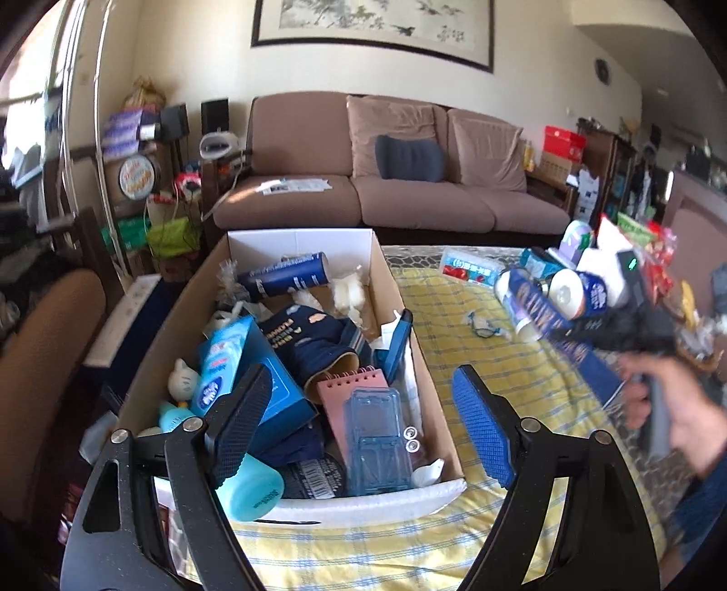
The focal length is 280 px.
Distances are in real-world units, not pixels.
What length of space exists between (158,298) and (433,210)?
1.087 metres

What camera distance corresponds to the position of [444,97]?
1520 mm

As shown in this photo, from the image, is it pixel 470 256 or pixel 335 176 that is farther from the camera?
pixel 335 176

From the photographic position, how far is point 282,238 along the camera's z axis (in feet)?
1.453

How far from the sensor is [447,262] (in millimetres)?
532

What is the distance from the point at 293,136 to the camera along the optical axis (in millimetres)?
1353

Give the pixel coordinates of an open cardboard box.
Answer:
[300,241]

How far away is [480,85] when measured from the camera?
1.488 meters

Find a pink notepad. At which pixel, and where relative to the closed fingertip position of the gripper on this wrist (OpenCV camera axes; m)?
(355, 387), offset (-0.004, 0.046, 0.101)

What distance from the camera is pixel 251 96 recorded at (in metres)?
1.330

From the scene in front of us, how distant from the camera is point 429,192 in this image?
1.187 m

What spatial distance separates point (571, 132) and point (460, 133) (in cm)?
108.6

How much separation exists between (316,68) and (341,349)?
1812 millimetres

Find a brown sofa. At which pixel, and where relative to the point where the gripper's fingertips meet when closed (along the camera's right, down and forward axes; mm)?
(409, 187), offset (227, -524, 1093)

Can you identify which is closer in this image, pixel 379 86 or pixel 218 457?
pixel 218 457

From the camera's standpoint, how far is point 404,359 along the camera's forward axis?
256 millimetres

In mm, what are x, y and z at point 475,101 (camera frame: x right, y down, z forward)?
(827, -1375, 1551)

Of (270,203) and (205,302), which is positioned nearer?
(205,302)

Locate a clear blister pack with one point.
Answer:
(377, 437)

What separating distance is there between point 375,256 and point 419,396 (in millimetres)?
252

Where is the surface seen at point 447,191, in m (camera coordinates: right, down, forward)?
(0.420, -0.489, 1.245)

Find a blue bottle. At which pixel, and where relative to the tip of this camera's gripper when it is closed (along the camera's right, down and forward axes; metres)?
[291, 272], offset (-0.100, -0.063, 0.268)
